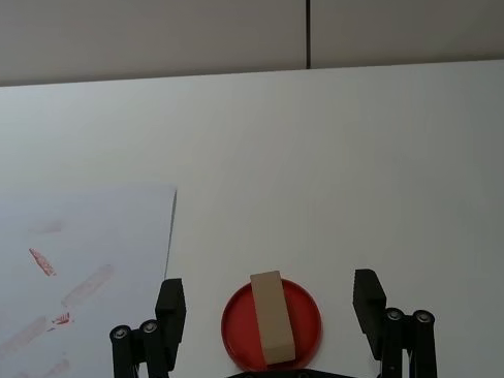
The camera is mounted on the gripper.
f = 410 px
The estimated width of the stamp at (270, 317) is 0.7 inches.
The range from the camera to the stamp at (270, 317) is 9.3 inches.
